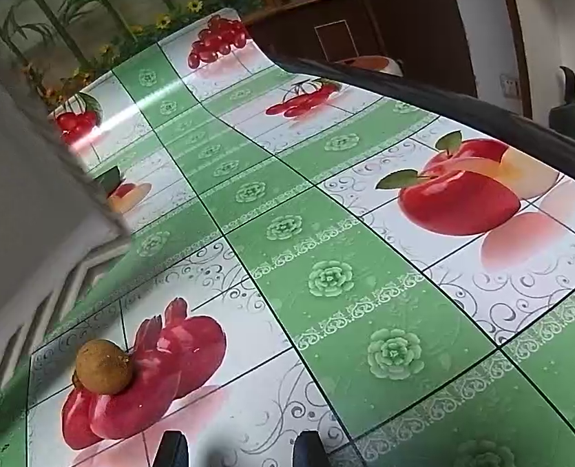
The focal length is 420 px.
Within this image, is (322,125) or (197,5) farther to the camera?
(197,5)

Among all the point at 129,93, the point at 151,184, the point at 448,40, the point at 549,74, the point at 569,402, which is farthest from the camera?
the point at 448,40

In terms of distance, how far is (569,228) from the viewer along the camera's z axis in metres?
0.155

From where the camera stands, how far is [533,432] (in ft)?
0.328

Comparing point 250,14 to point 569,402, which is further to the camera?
point 250,14

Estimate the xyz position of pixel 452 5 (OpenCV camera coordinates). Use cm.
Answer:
(59.0, -83.7, 127.2)

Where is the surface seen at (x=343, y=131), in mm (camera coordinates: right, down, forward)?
(39, -71, 285)

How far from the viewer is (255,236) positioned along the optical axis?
0.725ft

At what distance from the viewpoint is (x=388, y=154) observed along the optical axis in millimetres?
242

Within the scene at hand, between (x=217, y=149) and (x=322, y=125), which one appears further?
(x=217, y=149)

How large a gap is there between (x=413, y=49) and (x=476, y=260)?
1.302 m

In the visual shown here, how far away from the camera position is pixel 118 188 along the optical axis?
0.366 m

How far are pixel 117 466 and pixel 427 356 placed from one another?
0.123 meters

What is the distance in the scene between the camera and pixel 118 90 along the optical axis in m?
0.449

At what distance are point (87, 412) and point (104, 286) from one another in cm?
9.3

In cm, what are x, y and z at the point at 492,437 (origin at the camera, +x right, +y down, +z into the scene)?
(6.2, 5.5, 10.4)

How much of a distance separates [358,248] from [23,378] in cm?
19.6

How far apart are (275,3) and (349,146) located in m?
1.155

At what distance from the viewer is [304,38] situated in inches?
49.09

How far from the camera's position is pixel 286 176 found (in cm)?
26.1

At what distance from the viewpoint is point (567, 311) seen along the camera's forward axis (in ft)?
0.417

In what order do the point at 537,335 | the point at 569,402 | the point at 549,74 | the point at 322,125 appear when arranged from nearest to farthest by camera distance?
the point at 569,402
the point at 537,335
the point at 322,125
the point at 549,74

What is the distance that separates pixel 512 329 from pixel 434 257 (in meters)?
0.047
